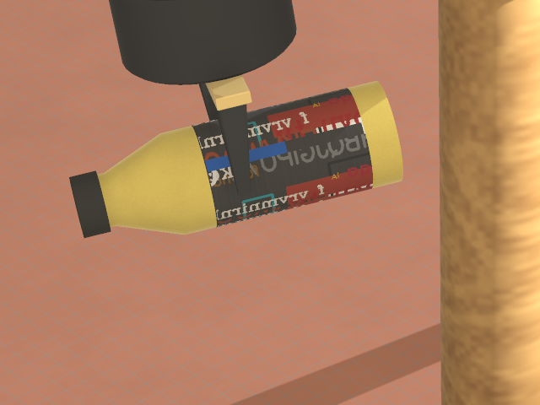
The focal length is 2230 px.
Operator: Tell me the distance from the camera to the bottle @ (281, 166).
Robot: Approximately 104.5 cm
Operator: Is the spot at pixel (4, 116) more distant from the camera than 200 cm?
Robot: Nope
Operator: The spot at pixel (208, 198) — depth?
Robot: Approximately 104.3 cm
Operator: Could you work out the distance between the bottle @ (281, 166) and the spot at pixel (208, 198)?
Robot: Approximately 3.7 cm
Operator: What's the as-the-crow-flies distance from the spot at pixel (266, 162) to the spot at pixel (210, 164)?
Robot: Approximately 2.6 cm
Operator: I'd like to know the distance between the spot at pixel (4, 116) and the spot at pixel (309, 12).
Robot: Approximately 24.1 cm
